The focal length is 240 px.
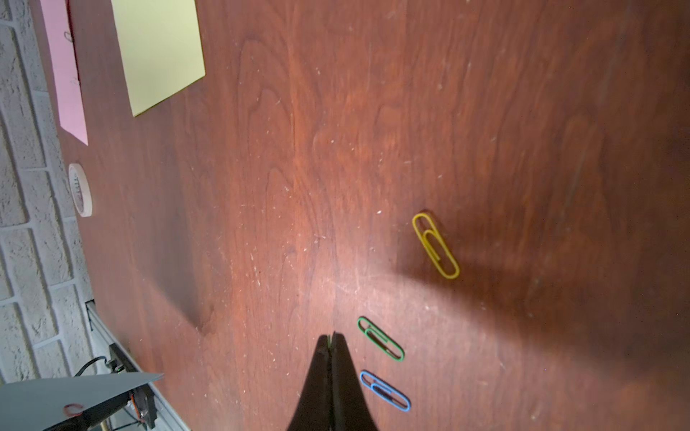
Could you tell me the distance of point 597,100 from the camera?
0.232ft

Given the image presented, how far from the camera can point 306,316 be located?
158mm

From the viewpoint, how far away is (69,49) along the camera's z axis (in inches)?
13.63

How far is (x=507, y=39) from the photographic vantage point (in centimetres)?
7.9

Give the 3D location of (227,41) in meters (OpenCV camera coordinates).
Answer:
(-0.068, -0.102, 0.156)

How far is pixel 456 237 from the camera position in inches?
3.88

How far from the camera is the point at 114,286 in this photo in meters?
0.422

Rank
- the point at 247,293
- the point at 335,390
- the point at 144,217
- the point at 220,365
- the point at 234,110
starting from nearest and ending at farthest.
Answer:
the point at 335,390 → the point at 234,110 → the point at 247,293 → the point at 220,365 → the point at 144,217

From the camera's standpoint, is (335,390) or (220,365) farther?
(220,365)

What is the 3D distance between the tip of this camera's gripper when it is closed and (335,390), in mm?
29

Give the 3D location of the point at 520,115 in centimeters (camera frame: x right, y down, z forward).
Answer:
(6.3, -3.0, 8.1)

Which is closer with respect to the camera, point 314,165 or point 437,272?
point 437,272

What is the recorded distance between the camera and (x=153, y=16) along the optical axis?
0.201m

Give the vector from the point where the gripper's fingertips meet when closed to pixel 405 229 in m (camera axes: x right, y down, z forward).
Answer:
(0.032, -0.043, 0.015)

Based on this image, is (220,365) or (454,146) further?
(220,365)

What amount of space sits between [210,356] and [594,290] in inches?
11.63

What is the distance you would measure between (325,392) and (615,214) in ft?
0.324

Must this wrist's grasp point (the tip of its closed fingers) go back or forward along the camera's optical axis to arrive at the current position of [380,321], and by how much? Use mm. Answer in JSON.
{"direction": "forward", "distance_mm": 30}

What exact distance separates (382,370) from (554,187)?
111 mm

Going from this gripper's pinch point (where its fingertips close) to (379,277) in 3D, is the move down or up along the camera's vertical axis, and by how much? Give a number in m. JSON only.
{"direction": "up", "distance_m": 0.020}

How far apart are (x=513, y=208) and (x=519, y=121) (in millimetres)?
28

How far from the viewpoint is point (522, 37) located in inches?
3.05

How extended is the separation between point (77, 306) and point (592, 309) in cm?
90.8

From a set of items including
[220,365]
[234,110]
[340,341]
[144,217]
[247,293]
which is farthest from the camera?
[144,217]

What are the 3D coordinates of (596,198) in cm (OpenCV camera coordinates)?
(8.1, -0.4, 7.4)

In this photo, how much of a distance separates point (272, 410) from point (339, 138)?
0.211m

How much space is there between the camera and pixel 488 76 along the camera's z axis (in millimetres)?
84
